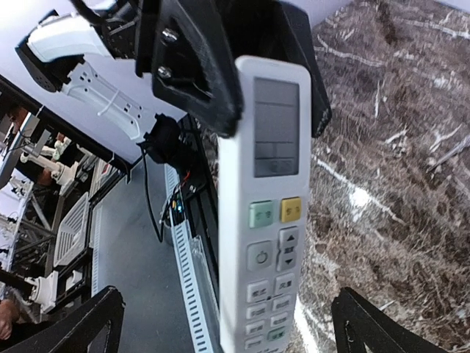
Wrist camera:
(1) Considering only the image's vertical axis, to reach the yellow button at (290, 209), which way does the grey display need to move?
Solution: down
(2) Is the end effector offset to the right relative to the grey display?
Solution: no
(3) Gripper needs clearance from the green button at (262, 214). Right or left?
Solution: left
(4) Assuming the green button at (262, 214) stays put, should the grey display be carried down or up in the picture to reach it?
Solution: down
